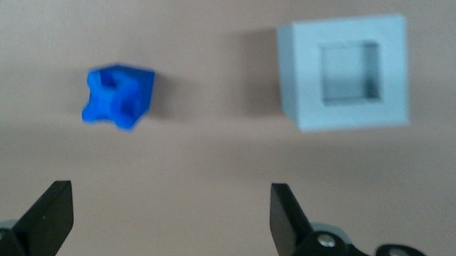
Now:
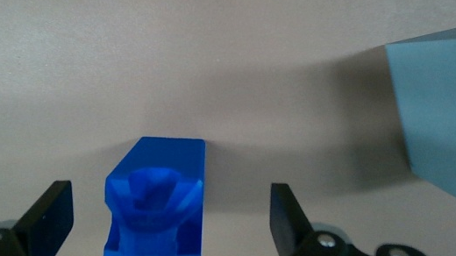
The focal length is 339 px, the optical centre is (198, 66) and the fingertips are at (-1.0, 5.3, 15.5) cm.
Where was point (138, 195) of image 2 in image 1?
[105, 83]
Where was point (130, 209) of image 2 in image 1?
[99, 87]
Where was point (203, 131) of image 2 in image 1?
[154, 65]
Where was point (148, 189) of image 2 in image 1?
[111, 81]
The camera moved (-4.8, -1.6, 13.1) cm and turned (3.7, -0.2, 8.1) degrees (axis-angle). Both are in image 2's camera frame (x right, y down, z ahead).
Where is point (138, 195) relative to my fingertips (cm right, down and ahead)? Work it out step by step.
Same point in image 1: (105, 83)
Lens distortion: small
Corrected for the turn = (105, 83) rotated by (-3.7, 0.2, -8.1) degrees = (111, 118)
Shift in y = 118 - 195 = -77 px
Pixels from centre = 118 - 66 = 52 px
Depth = (focal length × move down - pixels from centre × move ahead) / shift = (339 × (-1.6) - 52 × 13.1) / (-77) = (-542.4 - 681.2) / (-77) = -1223.6 / (-77) = 15.9 cm
Right of the camera = (x - centre x) × depth / focal length = (138 - 198) × 15.9 / 339 = -2.8 cm
Down from the camera = (y - centre y) × depth / focal length = (195 - 66) × 15.9 / 339 = 6.1 cm
Offset = (right, down, depth) - fingertips = (-2.8, 6.1, 15.9) - (-1.0, 5.3, 15.5) = (-1.8, 0.8, 0.4) cm
Between the fingers? yes
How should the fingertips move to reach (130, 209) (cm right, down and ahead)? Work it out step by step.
Same point in image 1: (99, 87)
Lens distortion: small
Corrected for the turn = (99, 87) rotated by (-3.7, 0.2, -8.1) degrees = (105, 123)
Shift in y = 123 - 209 = -86 px
Pixels from centre = 123 - 66 = 57 px
Depth = (focal length × move down - pixels from centre × move ahead) / shift = (339 × (-1.6) - 57 × 13.1) / (-86) = (-542.4 - 746.7) / (-86) = -1289.1 / (-86) = 15.0 cm
Right of the camera = (x - centre x) × depth / focal length = (130 - 198) × 15.0 / 339 = -3.0 cm
Down from the camera = (y - centre y) × depth / focal length = (209 - 66) × 15.0 / 339 = 6.3 cm
Offset = (right, down, depth) - fingertips = (-3.0, 6.3, 15.0) - (-1.0, 5.3, 15.5) = (-2.0, 1.0, -0.5) cm
Between the fingers? maybe
